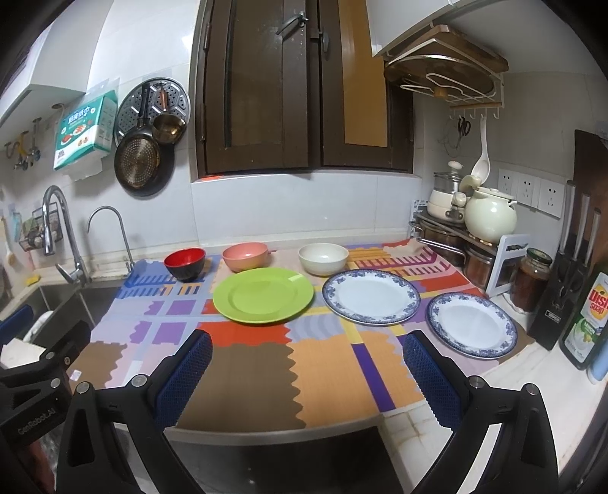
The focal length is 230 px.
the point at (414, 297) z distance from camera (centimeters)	45.5
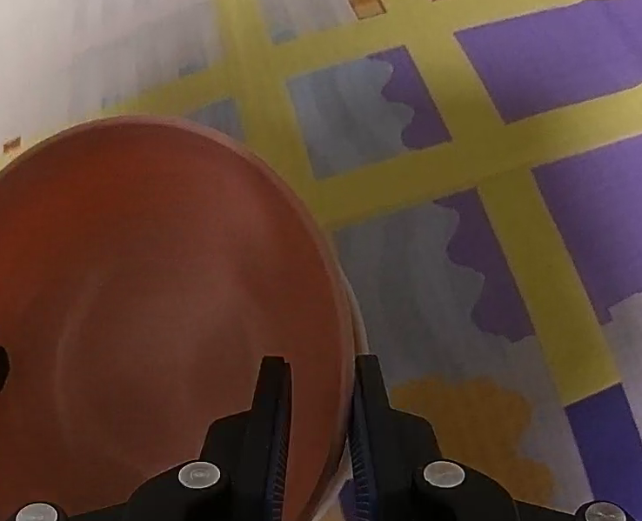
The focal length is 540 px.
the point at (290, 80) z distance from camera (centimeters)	23.8
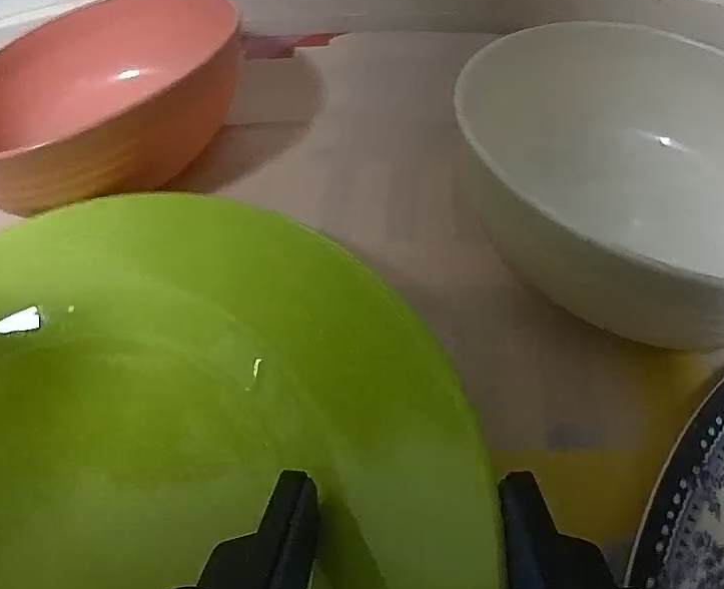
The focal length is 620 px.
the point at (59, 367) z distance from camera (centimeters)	15.7
